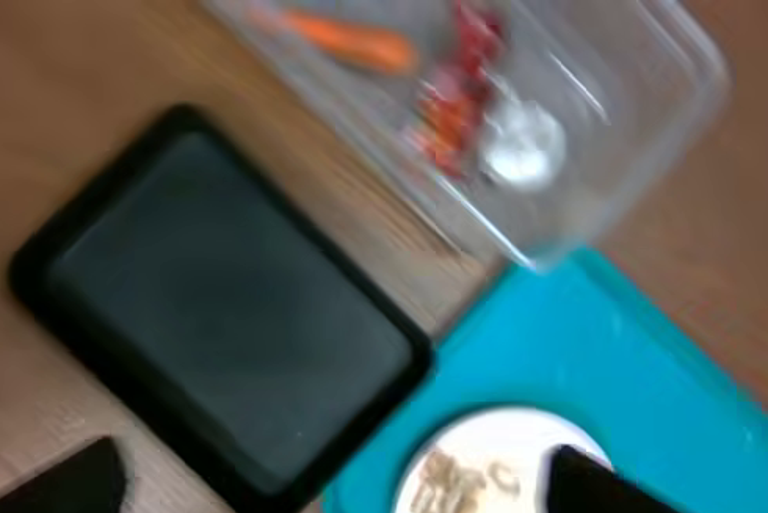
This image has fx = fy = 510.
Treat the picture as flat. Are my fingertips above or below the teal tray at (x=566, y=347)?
below
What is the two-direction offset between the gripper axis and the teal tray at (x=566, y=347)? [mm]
189 mm to the right, 159 mm down
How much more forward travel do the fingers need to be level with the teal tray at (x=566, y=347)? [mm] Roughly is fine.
281 mm
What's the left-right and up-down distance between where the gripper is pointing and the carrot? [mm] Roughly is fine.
26 mm to the right, 63 mm up
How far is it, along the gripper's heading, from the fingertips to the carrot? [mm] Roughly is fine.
334 mm
